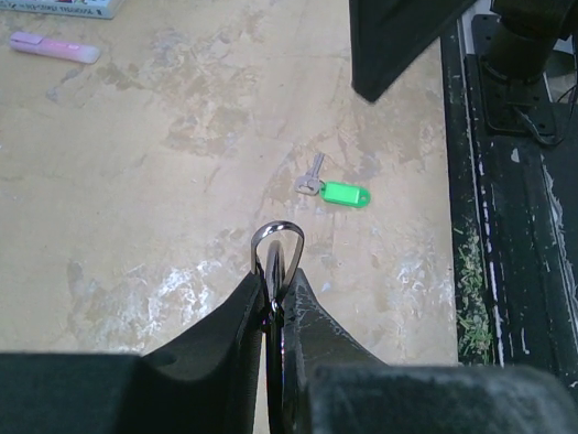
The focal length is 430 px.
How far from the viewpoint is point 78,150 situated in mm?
458

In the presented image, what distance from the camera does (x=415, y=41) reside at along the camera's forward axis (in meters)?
0.18

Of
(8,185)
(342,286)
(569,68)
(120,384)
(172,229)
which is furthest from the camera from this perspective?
(569,68)

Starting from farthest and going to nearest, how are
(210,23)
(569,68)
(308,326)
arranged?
(210,23)
(569,68)
(308,326)

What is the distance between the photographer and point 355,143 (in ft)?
1.47

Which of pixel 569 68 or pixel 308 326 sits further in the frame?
pixel 569 68

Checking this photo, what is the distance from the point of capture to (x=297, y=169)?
0.43 meters

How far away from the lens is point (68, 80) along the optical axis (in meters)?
0.52

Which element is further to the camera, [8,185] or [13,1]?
[13,1]

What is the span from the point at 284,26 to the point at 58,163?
0.32m

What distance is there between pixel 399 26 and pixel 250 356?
15.1cm

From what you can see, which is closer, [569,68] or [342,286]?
[342,286]

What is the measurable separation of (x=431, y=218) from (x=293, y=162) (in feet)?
0.48

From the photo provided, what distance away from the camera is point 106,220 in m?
0.41

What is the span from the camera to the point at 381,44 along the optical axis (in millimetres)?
185

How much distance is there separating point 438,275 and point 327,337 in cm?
30.7

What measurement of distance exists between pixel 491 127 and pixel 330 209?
0.20 metres

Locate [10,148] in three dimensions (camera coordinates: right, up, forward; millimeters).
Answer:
(-300, 74, 463)

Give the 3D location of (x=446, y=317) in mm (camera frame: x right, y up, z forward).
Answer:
(129, -82, 348)

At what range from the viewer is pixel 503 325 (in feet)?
1.12

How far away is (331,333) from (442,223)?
33.4 centimetres

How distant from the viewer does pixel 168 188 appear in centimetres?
42.6

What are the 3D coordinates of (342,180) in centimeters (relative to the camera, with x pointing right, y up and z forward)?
(5.4, 3.7, 42.3)
